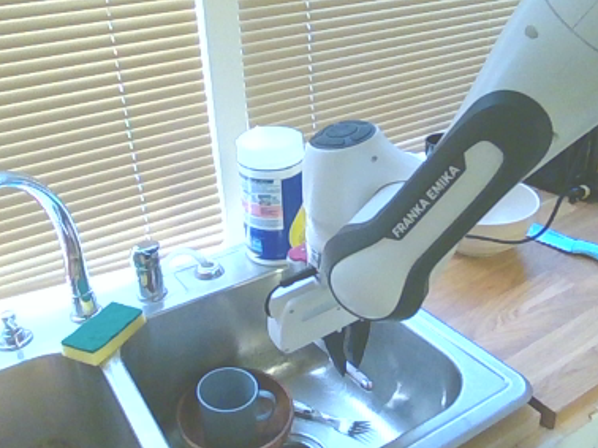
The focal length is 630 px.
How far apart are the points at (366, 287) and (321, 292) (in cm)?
17.0
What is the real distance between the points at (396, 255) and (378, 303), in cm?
5.0
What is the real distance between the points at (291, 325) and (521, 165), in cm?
34.8
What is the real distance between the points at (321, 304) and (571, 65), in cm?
39.6
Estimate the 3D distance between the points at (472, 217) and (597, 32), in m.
0.156
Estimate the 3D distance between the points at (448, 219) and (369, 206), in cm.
11.6
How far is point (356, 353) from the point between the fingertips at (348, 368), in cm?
3.5
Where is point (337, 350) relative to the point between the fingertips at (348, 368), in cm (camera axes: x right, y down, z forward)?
-1.8, -3.5, -4.4
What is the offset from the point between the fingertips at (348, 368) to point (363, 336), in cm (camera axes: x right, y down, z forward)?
1.5, -5.0, -3.3
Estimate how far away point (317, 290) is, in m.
0.702
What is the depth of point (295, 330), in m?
0.708
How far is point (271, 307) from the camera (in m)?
0.695
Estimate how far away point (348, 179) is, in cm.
62.1
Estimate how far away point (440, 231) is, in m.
0.495
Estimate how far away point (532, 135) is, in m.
0.436
